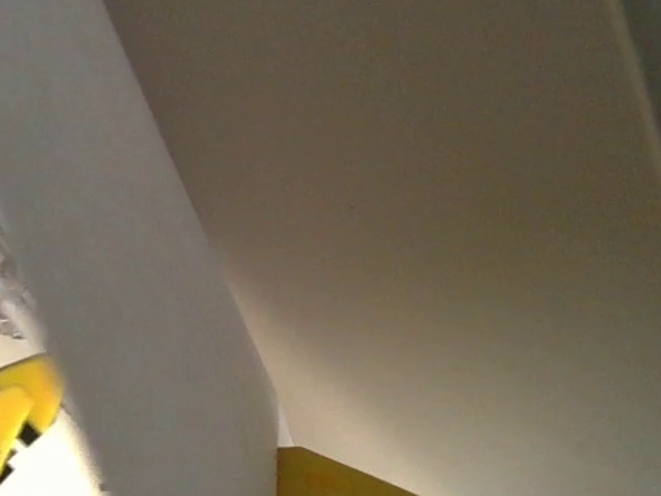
From where this photo was taken, how far away is pixel <14, 374>?
A: 416 millimeters B: 879 millimeters
Answer: A
Identify whichever of pixel <2, 453> and pixel <254, 275> lies farther from the camera.
A: pixel <2, 453> B: pixel <254, 275>
Answer: A
So how far away from us is pixel <305, 385> in this picture?
A: 92 millimeters B: 286 millimeters C: 196 millimeters D: 135 millimeters
Answer: D
From the camera's point of view, is pixel <266, 283> more than 80 millimeters away?
A: Yes B: No
Answer: A
Pixel <456, 408> is how far from the camera?
A: 208 millimeters B: 146 millimeters C: 102 millimeters
Answer: C
What's the range from the camera to pixel <448, 424>?
A: 107 millimeters B: 62 millimeters
Answer: A
